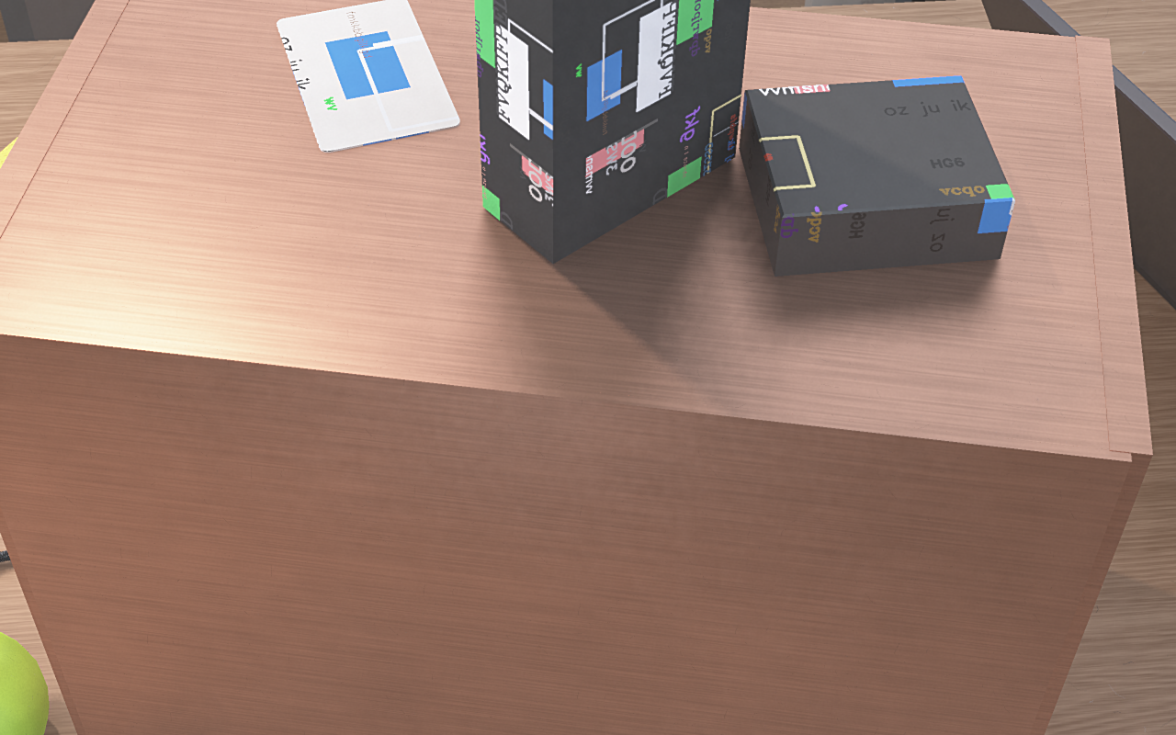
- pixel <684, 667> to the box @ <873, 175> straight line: 204 mm
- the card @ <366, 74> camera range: 679 mm
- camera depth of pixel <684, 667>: 671 mm
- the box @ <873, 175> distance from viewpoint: 600 mm
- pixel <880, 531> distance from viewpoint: 595 mm
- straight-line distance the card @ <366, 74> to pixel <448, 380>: 165 mm
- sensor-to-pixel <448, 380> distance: 572 mm
